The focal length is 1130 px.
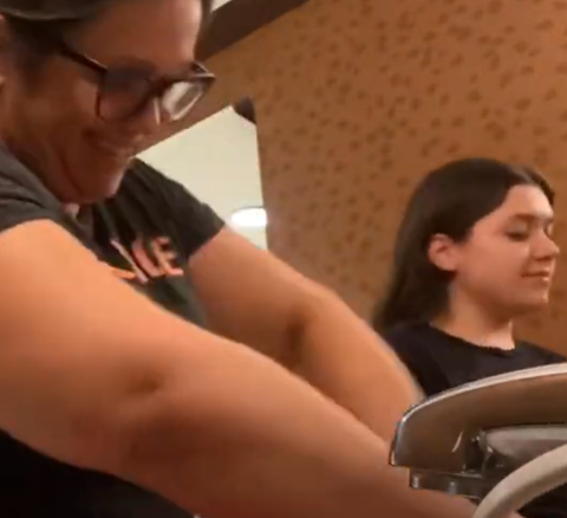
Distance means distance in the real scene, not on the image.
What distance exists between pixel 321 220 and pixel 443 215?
63 centimetres

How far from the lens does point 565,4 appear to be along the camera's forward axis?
80.0 inches

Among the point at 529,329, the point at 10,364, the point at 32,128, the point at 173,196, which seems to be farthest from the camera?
the point at 529,329

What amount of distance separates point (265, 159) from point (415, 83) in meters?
0.40

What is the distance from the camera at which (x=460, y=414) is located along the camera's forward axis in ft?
1.39

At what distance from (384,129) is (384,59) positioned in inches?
6.0

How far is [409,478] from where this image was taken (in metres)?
0.47

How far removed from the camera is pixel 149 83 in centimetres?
81

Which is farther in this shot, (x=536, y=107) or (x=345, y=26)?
(x=345, y=26)

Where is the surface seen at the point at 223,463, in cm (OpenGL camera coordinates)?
(-3, -9, -49)

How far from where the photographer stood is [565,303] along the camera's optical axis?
1924 millimetres

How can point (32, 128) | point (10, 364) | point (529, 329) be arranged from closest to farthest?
1. point (10, 364)
2. point (32, 128)
3. point (529, 329)

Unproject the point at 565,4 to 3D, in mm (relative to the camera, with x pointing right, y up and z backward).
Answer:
(510, 461, -2033)

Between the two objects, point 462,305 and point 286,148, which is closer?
point 462,305

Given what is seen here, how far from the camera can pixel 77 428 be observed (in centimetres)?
51

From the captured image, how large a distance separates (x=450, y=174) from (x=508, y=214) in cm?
13

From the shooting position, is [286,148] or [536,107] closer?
[536,107]

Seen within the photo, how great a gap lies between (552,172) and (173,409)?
1.59m

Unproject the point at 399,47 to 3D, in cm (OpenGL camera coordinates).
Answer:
(23, 43, -227)

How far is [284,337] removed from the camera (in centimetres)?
89

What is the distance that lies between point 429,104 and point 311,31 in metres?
0.39

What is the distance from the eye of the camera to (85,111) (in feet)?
2.63

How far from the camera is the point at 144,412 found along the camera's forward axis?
1.62ft
